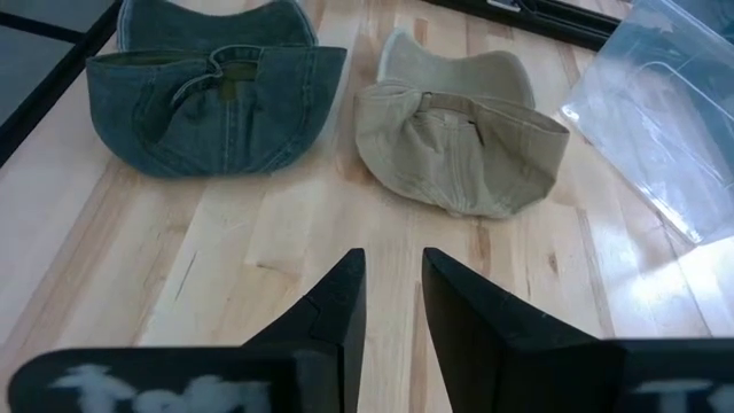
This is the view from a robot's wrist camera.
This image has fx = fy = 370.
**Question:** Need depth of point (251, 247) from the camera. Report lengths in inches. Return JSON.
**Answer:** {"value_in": 11.0}

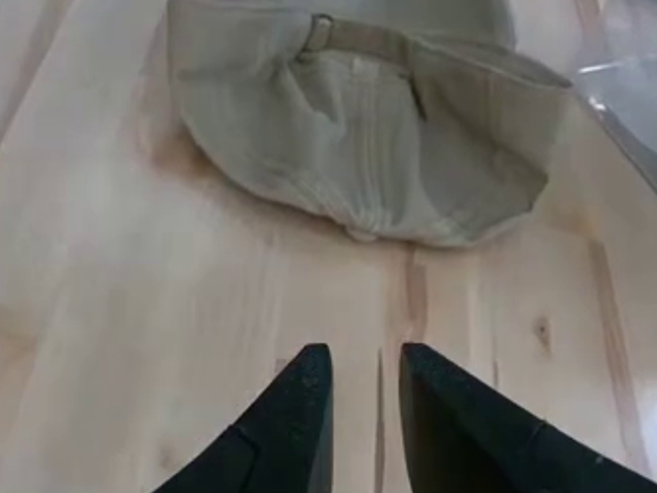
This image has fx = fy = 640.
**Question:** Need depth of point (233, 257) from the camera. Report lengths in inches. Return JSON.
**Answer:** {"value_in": 10.9}

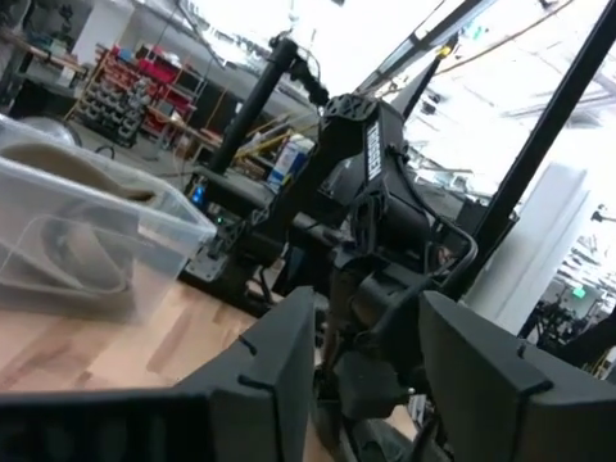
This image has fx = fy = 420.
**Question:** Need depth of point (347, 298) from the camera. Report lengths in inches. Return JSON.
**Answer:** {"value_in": 15.1}

